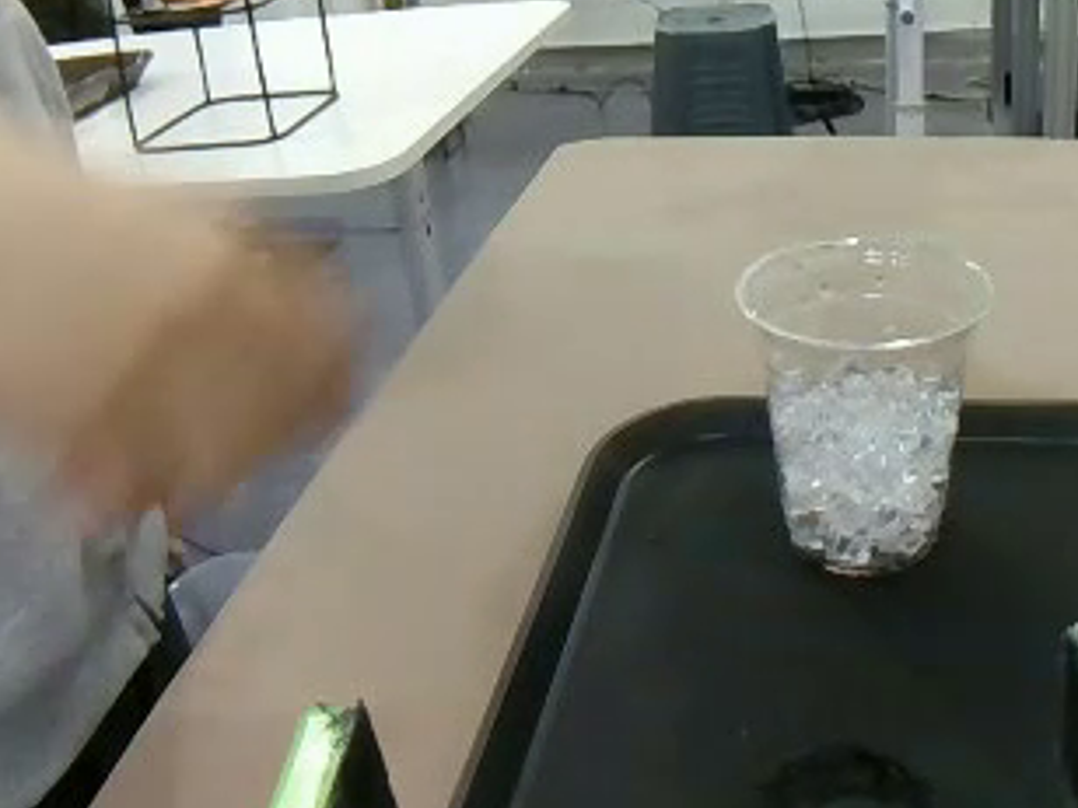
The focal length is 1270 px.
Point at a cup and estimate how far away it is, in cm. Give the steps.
Pixel: (852, 515)
Endpoints: (853, 241), (923, 558)
Apparent size = √((923 - 853)² + (558 - 241)²) = 325 px
Real size ≈ 12.4 cm
Depth = focal length × real size / apparent size = 1270 × 12.4 / 325 = 48.5 cm
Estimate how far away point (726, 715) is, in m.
0.406
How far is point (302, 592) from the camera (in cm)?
47.9
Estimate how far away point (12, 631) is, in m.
0.439
